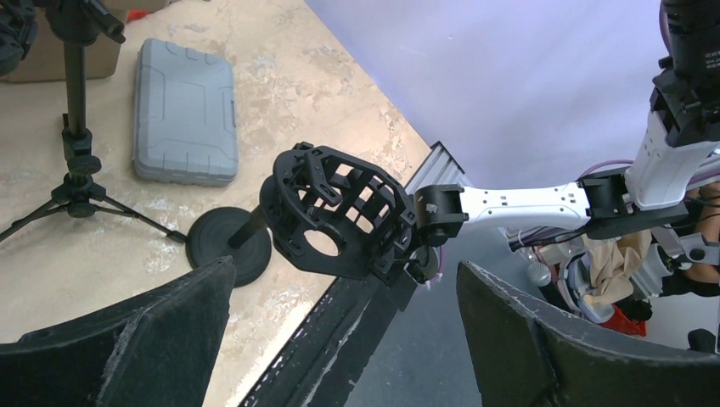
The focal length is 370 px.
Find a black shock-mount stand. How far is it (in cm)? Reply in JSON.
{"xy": [331, 195], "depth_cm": 20.6}
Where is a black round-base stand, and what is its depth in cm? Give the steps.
Position in the image: (216, 226)
Endpoints: (192, 226), (268, 261)
Apparent size = √((268 - 192)² + (261 - 226)²) = 84 px
Real size ≈ 10.7 cm
Depth = focal length · real size / apparent size = 370 · 10.7 / 84 = 47.1 cm
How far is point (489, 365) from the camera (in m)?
0.109
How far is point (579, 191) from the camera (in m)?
0.476
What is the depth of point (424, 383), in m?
0.573
